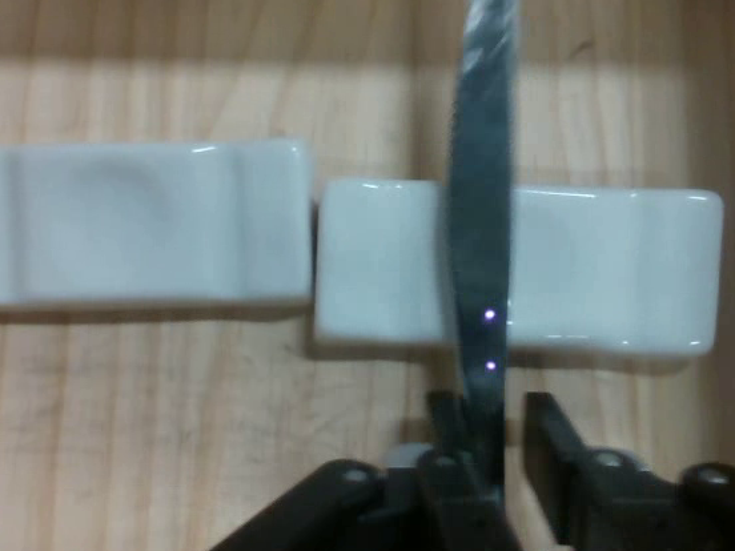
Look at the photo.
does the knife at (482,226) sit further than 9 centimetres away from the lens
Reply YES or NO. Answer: YES.
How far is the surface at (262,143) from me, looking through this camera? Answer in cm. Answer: 21.6 centimetres.
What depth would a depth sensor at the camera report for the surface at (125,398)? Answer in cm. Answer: 22.6 centimetres.
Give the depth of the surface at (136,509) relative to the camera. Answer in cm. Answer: 22.1 centimetres.
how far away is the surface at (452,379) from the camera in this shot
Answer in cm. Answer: 22.7 centimetres.
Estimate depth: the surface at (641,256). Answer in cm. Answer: 21.4 centimetres.
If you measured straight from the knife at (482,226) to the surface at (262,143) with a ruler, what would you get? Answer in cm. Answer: 6.2 centimetres.
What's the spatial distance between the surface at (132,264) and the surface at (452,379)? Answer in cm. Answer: 9.4 centimetres.
